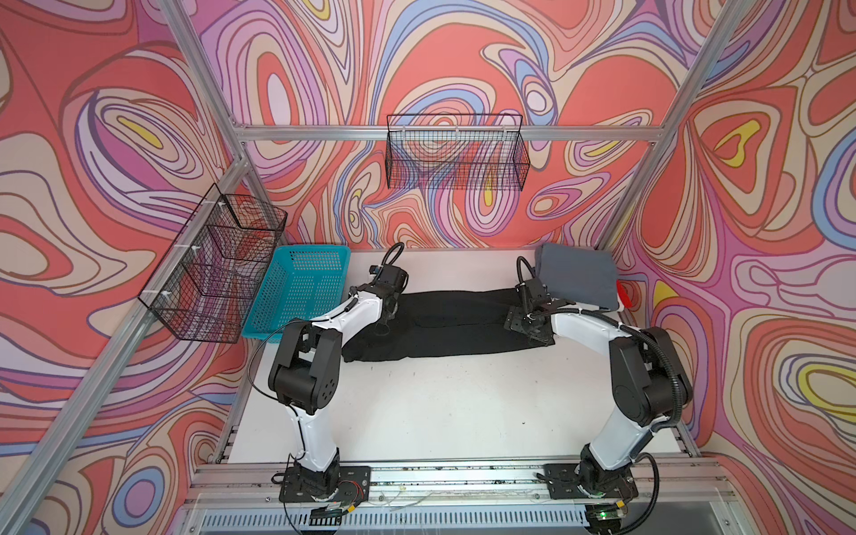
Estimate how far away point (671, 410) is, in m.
0.493
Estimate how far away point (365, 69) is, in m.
0.836
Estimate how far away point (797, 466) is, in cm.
60.0
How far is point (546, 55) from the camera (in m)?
0.823
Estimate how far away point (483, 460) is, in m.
0.794
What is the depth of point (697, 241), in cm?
82.0
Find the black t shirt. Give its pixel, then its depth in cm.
(431, 322), 102.2 cm
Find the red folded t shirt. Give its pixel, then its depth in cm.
(626, 299), 105.5 cm
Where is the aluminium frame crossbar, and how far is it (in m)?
(241, 132), 0.911 m
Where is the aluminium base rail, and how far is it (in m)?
(209, 485), 0.758 m
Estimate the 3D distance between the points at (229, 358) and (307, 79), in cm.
77.5
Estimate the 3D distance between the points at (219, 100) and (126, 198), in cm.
39.3
